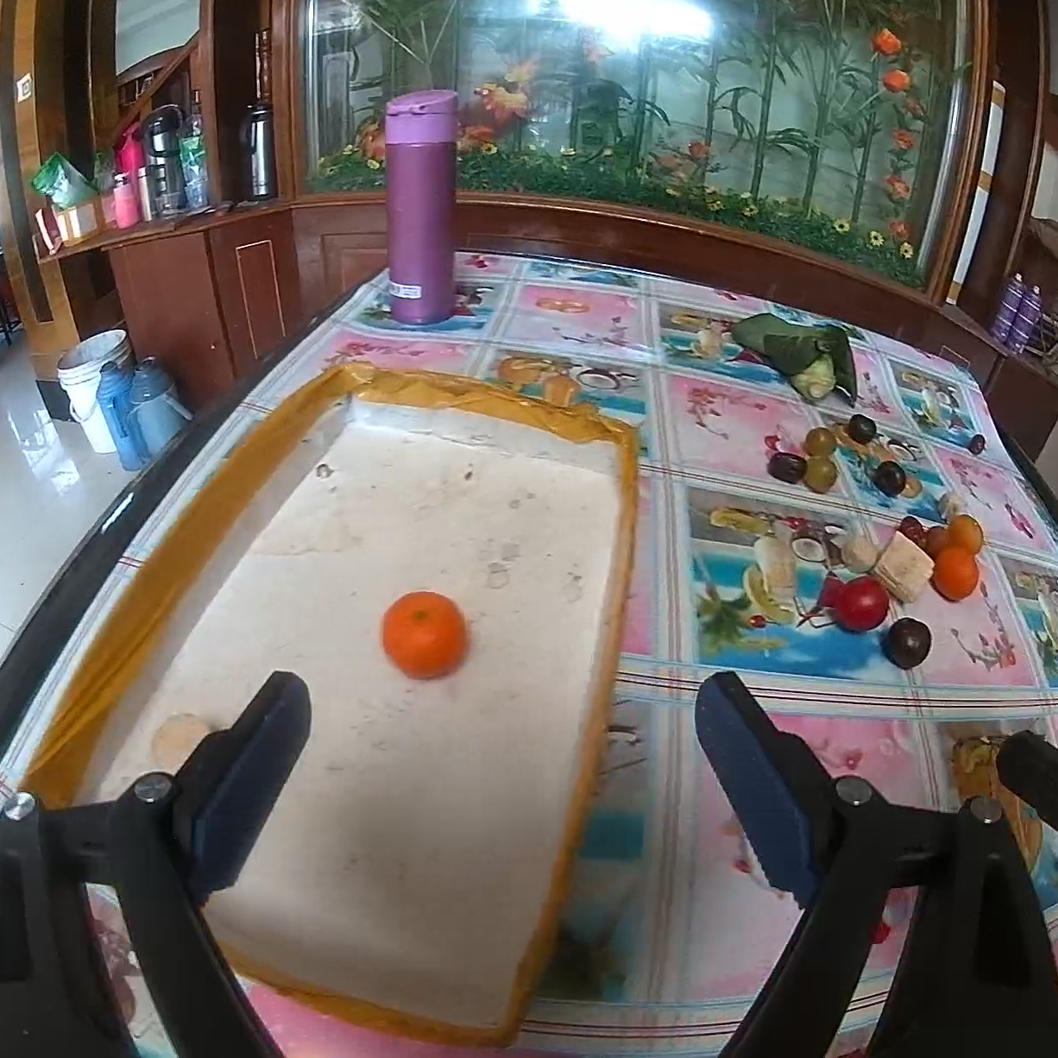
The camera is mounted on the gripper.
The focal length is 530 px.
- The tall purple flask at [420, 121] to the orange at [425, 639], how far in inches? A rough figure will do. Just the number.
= 16
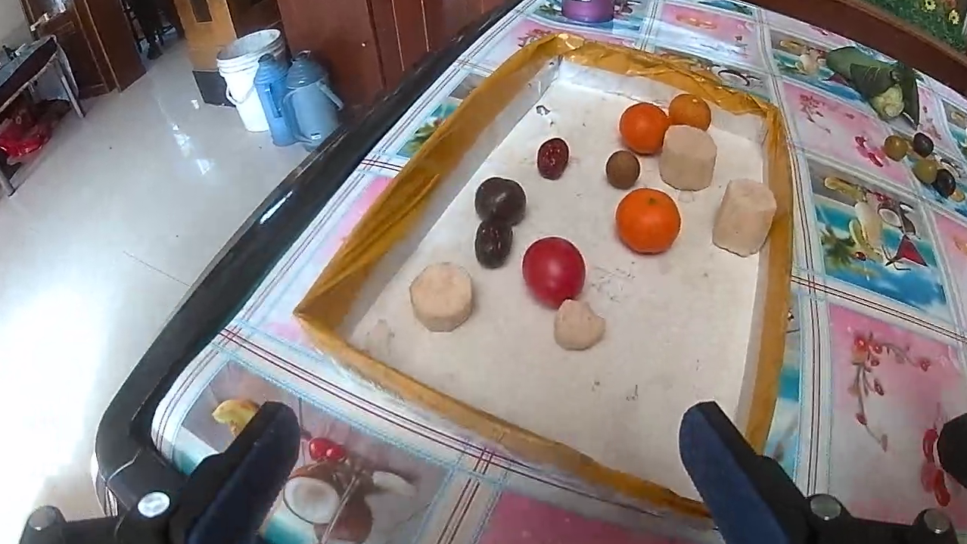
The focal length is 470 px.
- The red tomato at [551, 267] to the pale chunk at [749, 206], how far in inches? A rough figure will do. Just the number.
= 5
